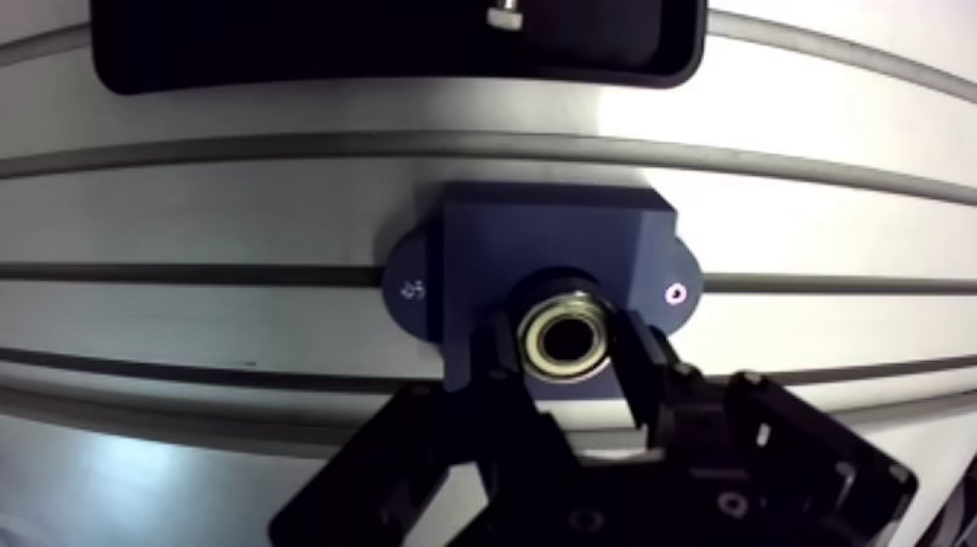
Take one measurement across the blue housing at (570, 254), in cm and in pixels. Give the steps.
True size ≈ 10.3 cm
Opposite edges: (385, 303), (675, 227)
Size in the image = √((675 − 385)² + (303 − 227)²) = 300 px
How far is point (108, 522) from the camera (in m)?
0.26
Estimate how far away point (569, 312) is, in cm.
16.9
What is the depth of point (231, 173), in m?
0.18
